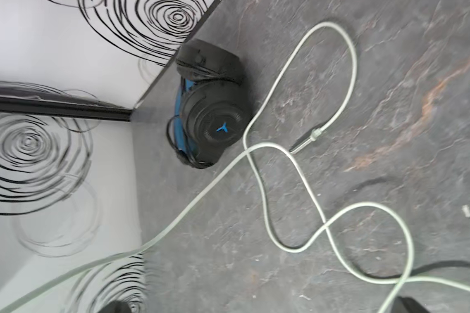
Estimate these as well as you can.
To line up with the black headphones @ column 210, row 120, the gripper must shift left.
Moving straight along its axis, the tool tip reaches the level of the black headphones @ column 210, row 120 after 29.0 cm.
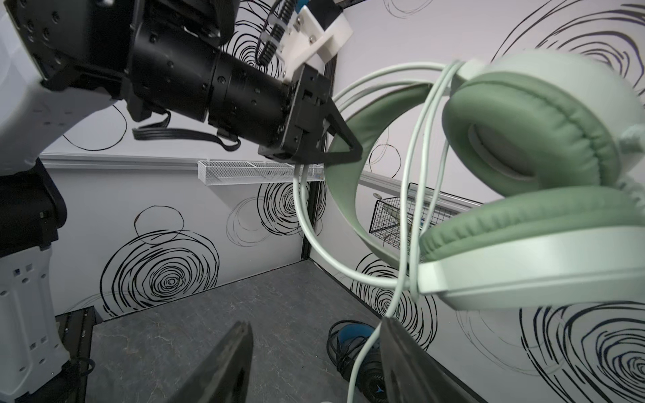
To line up with the mint-green headset @ column 545, row 116, the gripper must shift right.
Moving straight along its axis, the tool tip reaches the level of the mint-green headset @ column 545, row 116 after 6.2 cm.
